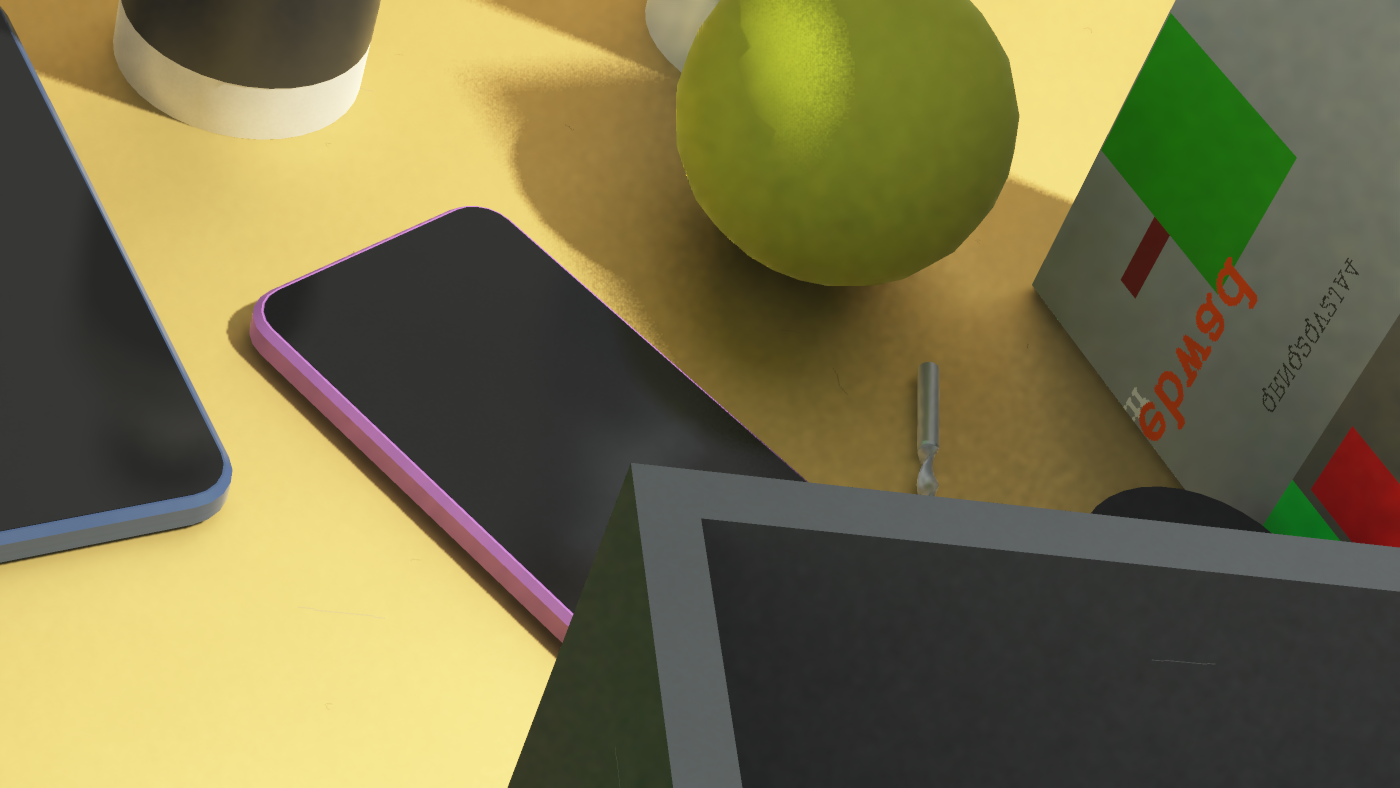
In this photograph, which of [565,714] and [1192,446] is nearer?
[565,714]

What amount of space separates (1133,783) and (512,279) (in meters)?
0.197

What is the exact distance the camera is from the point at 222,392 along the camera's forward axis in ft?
1.667

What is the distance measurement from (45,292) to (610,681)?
202mm

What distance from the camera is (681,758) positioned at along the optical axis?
1.045 ft

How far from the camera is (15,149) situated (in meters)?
0.529

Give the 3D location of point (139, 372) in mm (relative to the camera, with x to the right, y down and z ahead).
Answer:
(-111, -4, 494)

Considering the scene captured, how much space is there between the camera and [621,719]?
343 mm

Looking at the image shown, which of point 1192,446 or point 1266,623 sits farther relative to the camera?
point 1192,446

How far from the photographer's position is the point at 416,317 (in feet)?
1.731

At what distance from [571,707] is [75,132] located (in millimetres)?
240

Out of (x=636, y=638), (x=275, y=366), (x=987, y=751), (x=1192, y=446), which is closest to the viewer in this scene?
(x=636, y=638)

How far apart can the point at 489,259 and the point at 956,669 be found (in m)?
0.199

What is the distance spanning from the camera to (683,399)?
533 millimetres

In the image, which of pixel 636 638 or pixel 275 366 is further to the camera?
pixel 275 366

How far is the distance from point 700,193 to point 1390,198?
15.2 centimetres

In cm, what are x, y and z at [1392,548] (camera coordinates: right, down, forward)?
(10.8, 2.4, 38.7)

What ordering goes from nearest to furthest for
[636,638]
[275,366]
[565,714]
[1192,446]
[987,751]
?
1. [636,638]
2. [565,714]
3. [987,751]
4. [275,366]
5. [1192,446]

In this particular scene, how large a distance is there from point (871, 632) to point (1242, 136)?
0.686 feet

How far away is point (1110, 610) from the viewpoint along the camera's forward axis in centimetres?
37.6

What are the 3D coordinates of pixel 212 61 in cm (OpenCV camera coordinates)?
(-10.8, -7.3, 55.0)

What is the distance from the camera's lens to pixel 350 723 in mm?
458

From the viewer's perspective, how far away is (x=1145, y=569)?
37.0cm
